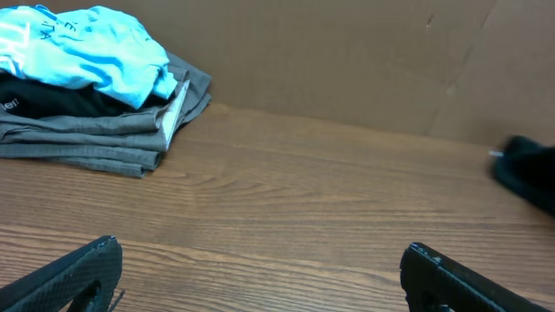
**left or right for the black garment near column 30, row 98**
left

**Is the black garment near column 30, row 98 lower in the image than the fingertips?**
no

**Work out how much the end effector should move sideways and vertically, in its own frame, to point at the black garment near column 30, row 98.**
left: 273 mm; down: 27 mm

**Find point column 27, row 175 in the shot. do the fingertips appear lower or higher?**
lower

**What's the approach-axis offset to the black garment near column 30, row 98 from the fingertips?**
263 mm

